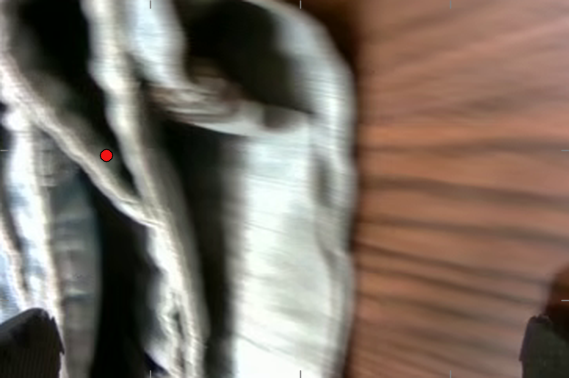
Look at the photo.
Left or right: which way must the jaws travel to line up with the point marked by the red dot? left
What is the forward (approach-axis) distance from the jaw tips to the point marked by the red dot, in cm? 3.9
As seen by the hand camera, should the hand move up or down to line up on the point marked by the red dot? up
